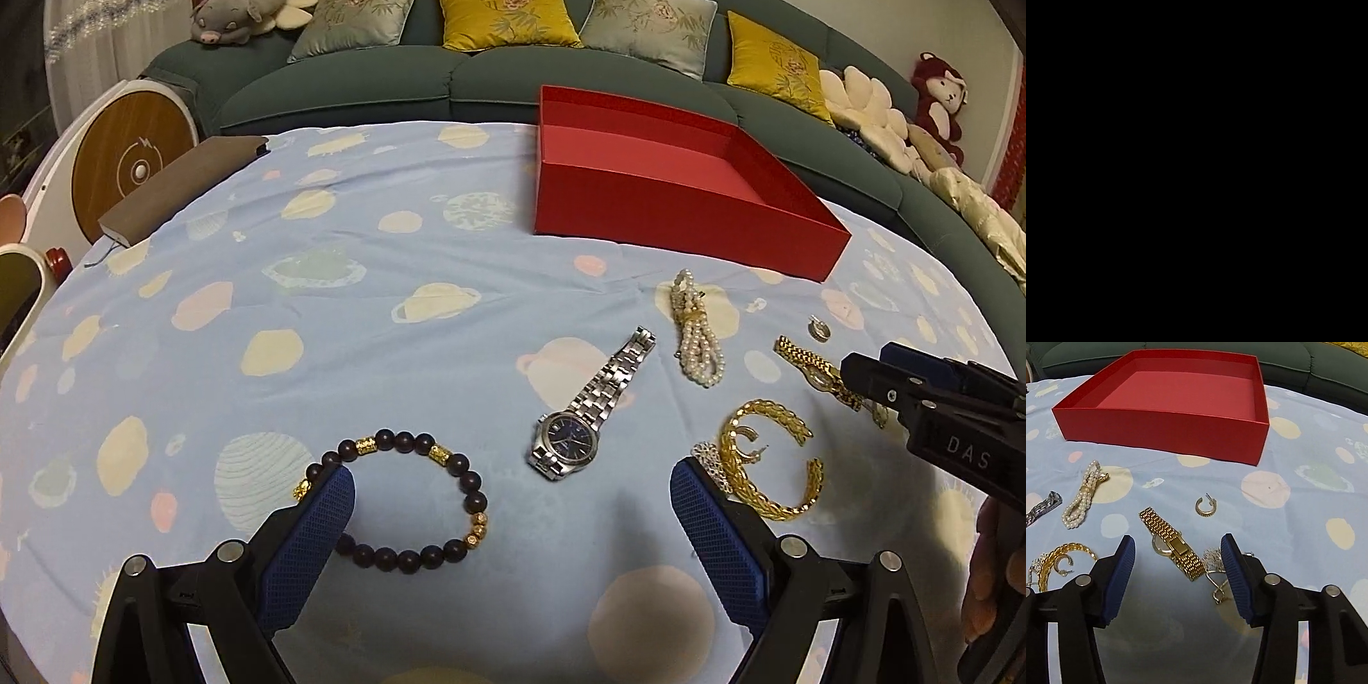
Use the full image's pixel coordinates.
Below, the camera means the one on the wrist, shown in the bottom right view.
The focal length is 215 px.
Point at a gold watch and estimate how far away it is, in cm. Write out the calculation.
Location: (1172, 543)
Endpoints: (1161, 555), (1180, 533)
Size in the image = √((1180 - 1161)² + (555 - 533)²) = 29 px
Physical size ≈ 2.1 cm
Depth = focal length × physical size / size in the image = 215 × 2.1 / 29 = 15.6 cm
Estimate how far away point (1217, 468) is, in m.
0.203
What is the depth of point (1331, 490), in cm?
17.5
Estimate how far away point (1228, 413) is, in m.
0.268
